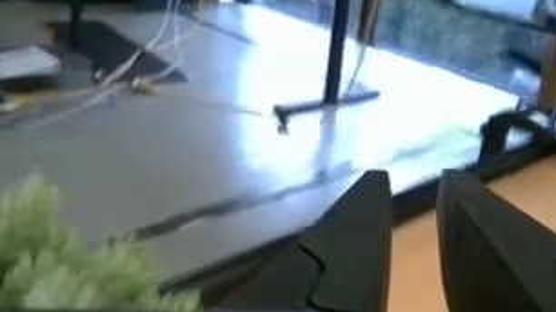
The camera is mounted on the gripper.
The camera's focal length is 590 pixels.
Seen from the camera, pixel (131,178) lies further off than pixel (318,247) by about 2.33m.
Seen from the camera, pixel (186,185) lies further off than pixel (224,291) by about 2.00m.
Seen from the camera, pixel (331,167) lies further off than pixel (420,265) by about 2.21m.
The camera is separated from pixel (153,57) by 3.91m.
